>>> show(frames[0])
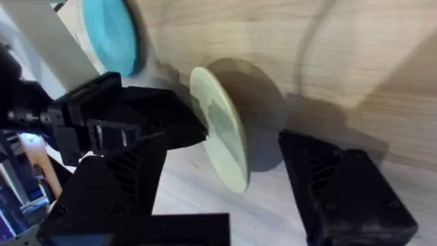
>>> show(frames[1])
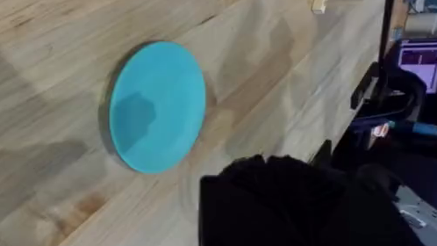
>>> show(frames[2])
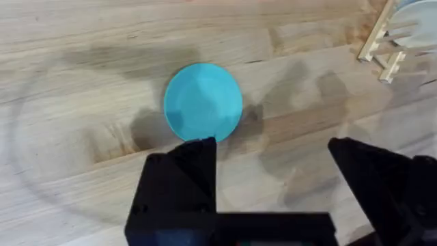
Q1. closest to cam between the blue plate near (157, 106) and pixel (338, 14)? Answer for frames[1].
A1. The blue plate near (157, 106)

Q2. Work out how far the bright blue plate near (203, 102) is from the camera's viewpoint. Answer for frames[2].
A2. 0.353 m

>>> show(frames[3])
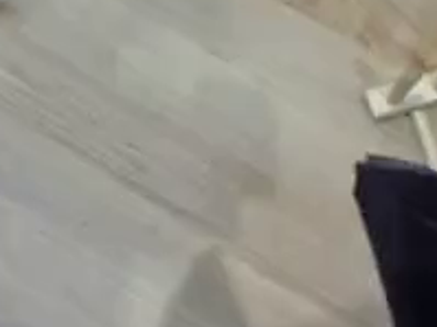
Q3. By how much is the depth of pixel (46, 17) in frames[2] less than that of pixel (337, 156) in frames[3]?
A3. 0.161 m

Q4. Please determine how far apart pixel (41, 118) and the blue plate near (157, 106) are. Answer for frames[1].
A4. 0.100 m

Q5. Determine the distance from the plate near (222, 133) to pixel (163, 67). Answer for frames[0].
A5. 0.117 m

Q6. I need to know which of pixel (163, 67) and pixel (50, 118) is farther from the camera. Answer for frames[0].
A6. Pixel (163, 67)

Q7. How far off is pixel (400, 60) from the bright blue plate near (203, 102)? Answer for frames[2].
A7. 0.380 m

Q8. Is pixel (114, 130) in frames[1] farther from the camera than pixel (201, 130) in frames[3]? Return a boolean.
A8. False

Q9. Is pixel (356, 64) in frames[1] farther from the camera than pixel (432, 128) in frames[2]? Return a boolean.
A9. True

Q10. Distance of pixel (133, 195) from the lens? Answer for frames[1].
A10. 0.279 m

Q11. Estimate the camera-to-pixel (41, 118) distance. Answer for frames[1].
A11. 0.199 m

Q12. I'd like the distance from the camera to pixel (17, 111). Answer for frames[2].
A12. 0.284 m

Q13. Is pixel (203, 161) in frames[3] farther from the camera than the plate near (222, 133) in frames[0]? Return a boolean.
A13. True

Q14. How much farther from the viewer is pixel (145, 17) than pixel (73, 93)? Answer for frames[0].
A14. 0.045 m

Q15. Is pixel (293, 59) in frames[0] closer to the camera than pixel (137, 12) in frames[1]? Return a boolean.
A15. True

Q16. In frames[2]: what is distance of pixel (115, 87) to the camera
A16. 0.316 m

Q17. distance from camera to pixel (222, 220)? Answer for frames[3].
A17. 0.444 m

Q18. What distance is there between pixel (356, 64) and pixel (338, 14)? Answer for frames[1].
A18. 0.214 m

